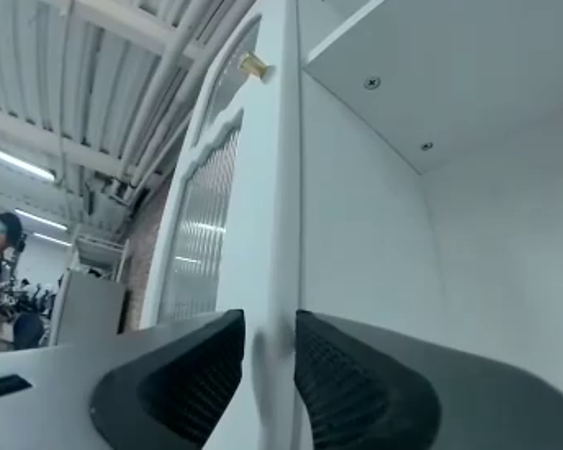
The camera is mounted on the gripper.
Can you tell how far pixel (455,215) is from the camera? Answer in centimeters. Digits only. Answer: 27.4
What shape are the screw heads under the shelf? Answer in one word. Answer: Round
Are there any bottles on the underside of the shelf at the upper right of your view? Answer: No, there are no bottles there.
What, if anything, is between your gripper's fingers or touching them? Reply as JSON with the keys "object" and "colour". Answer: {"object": "edge of a cabinet door", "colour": "white"}
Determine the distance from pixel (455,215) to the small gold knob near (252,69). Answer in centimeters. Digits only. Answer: 28.5
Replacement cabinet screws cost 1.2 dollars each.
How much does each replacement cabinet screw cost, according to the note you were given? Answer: Each replacement cabinet screw costs 1.2 dollars.
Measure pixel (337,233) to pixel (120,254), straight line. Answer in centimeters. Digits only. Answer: 322.5
